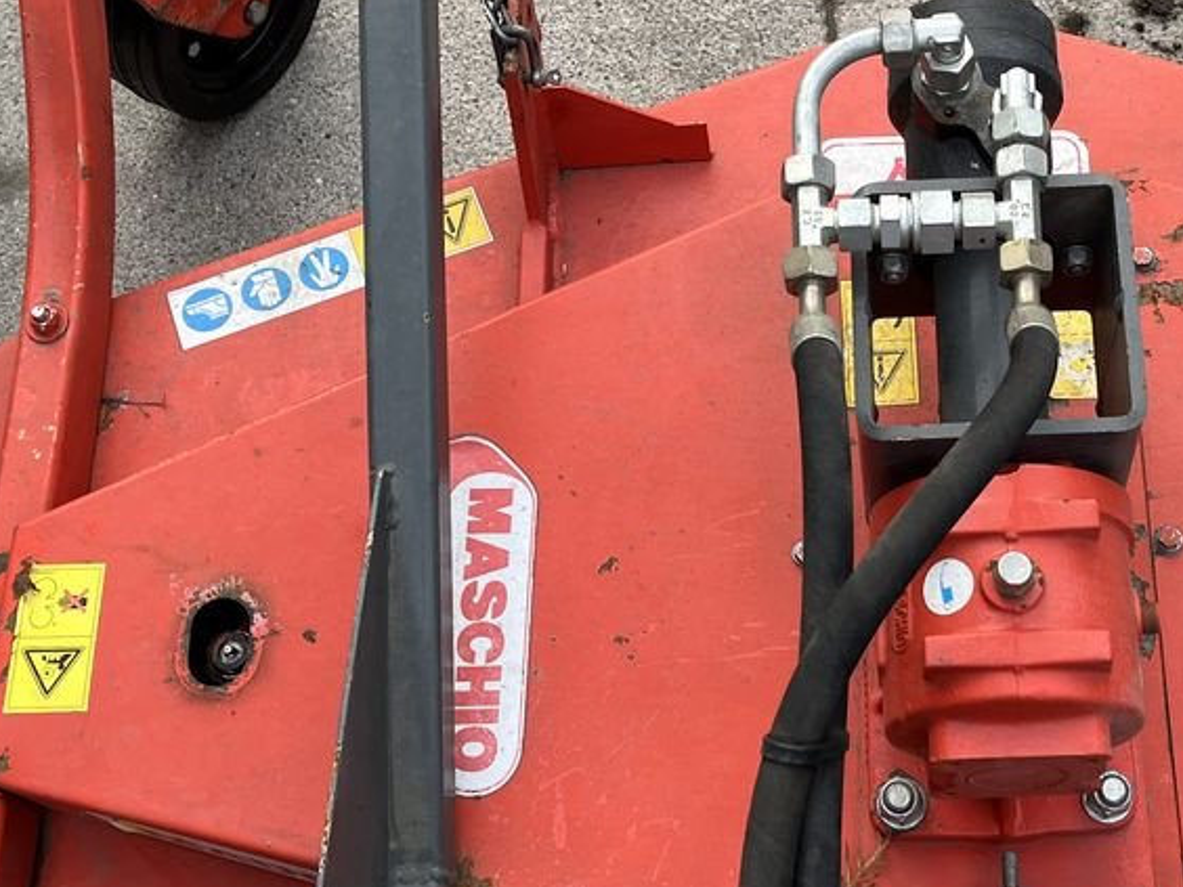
Give the depth of the steel frame bar at 401,443 relative to the camera.
1.70 m.
Give the depth of the white oval sticker at 487,613 relative to the camera.
1.76 m.
Give the depth of the spot at pixel 582,594 relative to the camera.
1.77 m.
Give the depth of the spot at pixel 1070,709 relative to the camera.
1.51 m.
Give the depth of the spot at pixel 128,613 relative to the camera.
1.80 m.
Give the depth of the spot at pixel 609,181 relative to the camera.
2.08 m.
